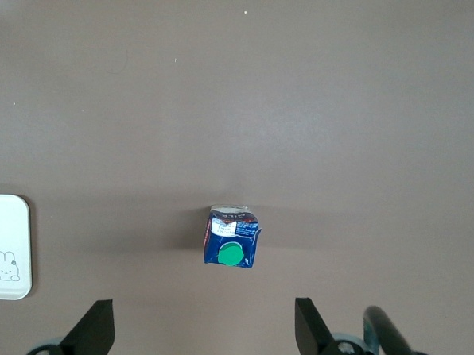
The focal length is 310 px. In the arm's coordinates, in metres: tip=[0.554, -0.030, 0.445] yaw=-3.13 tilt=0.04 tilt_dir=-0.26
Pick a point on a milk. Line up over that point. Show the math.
Milk: pixel (231, 237)
Spot straight below the gripper: (226, 198)
Error right in the image ≈ 0.013 m
Error up in the image ≈ -0.027 m
Image right, in the arm's axes = (cos(yaw), sin(yaw)) = (cos(-3.13), sin(-3.13)) = (-1.000, -0.012)
Image up, in the arm's axes = (-sin(yaw), cos(yaw)) = (0.012, -1.000)
Move = error right × image right + error up × image up = 0.013 × (-1.000, -0.012) + (-0.027) × (0.012, -1.000) = (-0.013, 0.027) m
New position = tip + move = (0.554, -0.030) + (-0.013, 0.027) = (0.541, -0.003) m
Length of the move = √((-0.013)² + 0.027²) = 0.030 m
Lined up before moving (within 0.02 m)? 0.030 ≥ 0.02, so no
